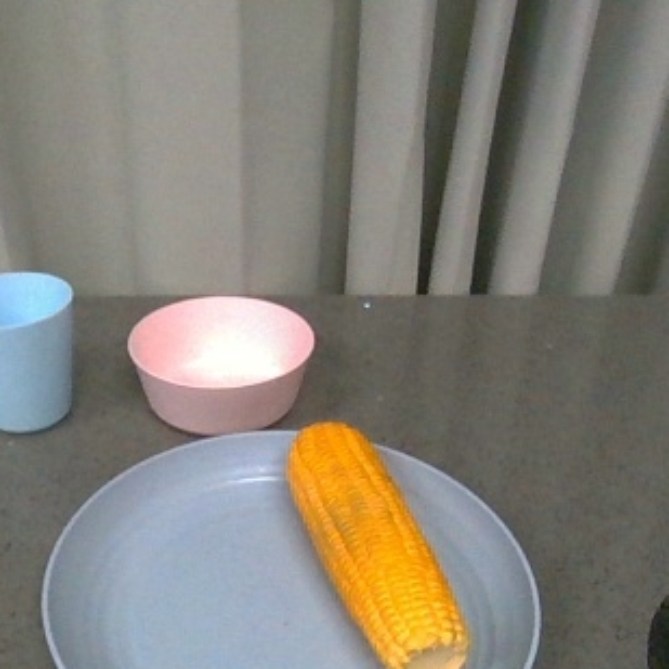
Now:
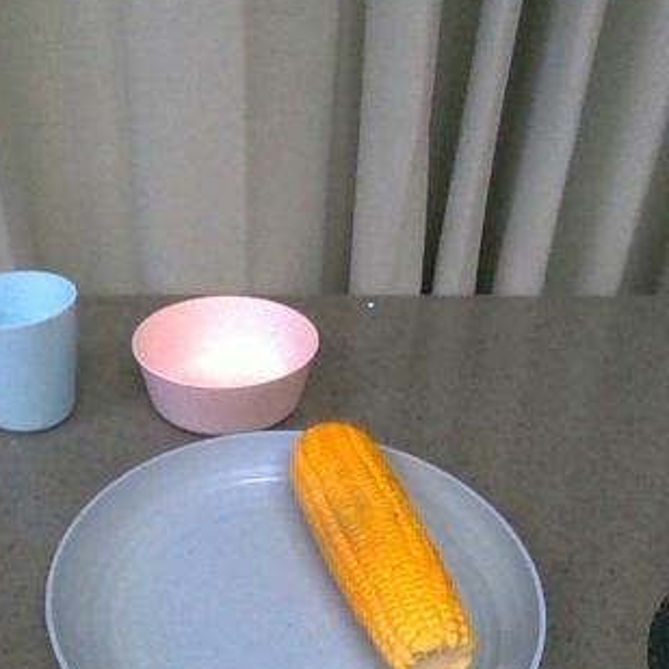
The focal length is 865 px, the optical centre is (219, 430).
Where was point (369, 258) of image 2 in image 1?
[365, 258]
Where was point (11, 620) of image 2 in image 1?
[8, 620]
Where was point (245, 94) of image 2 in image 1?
[241, 94]
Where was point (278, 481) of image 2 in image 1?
[273, 481]
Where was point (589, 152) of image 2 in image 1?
[584, 152]
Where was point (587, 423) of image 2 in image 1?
[583, 422]
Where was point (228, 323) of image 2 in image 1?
[224, 324]
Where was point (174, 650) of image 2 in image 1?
[170, 649]
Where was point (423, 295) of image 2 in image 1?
[419, 295]
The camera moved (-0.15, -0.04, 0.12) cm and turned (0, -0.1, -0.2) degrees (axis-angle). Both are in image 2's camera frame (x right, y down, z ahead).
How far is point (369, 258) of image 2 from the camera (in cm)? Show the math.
In image 1: (365, 258)
Lens distortion: small
Corrected for the turn = (365, 258) rotated by (0, 0.1, 0.2) degrees = (367, 258)
Disparity in x = 367 - 369 = -2 px, too small to triangulate
Estimated depth ~ 71.0 cm
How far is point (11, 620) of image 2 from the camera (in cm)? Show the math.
In image 1: (8, 620)
Lens distortion: small
Corrected for the turn = (8, 620) rotated by (0, 0.1, 0.2) degrees = (9, 619)
Disparity in x = 9 - 11 = -2 px, too small to triangulate
Estimated depth ~ 41.9 cm
